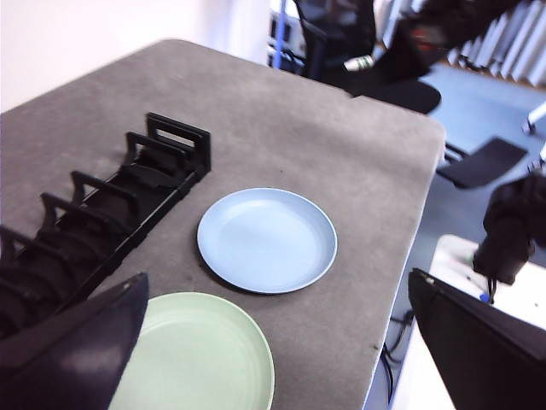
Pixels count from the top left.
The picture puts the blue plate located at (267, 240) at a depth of 0.575m.
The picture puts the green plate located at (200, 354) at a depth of 0.438m.
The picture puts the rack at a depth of 0.475m.
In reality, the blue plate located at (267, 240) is 0.202m wide.
